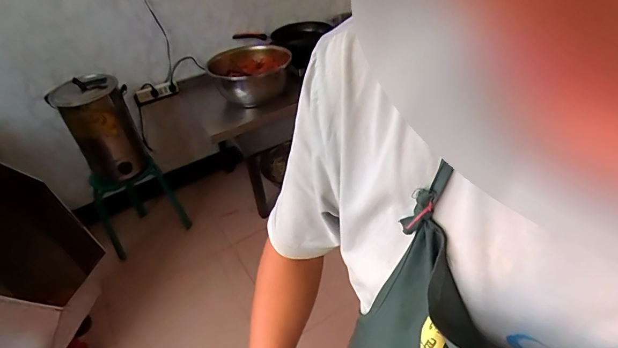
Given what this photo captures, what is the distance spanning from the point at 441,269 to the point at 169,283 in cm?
154.6

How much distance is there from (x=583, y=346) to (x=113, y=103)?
1613 mm

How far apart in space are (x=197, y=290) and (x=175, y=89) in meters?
0.965

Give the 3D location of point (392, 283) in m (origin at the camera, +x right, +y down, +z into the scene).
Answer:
(0.067, 0.088, 0.304)

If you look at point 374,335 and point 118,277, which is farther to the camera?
point 118,277

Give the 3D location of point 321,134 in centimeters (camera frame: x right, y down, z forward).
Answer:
(1.0, -3.2, 30.9)

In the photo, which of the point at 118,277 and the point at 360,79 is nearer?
the point at 360,79

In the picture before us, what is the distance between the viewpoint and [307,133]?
32.6cm

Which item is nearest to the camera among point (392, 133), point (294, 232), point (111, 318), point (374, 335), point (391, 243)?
point (392, 133)

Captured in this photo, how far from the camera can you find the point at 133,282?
62.14 inches

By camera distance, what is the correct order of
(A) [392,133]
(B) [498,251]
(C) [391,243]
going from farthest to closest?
(C) [391,243], (A) [392,133], (B) [498,251]

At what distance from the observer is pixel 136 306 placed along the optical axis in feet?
5.011

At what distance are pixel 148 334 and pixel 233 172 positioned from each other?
3.132 ft

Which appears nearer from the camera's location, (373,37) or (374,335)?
(374,335)

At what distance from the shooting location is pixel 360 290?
379mm

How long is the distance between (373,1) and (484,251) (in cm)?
218.7

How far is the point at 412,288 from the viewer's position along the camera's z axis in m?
0.290

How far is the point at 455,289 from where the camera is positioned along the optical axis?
0.262 m

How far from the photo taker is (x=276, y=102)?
5.604 ft

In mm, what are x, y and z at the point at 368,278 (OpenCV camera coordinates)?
(52, 91, 329)

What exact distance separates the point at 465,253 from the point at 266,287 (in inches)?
11.89

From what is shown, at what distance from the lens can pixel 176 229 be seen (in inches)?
76.02

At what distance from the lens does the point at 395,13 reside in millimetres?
2191
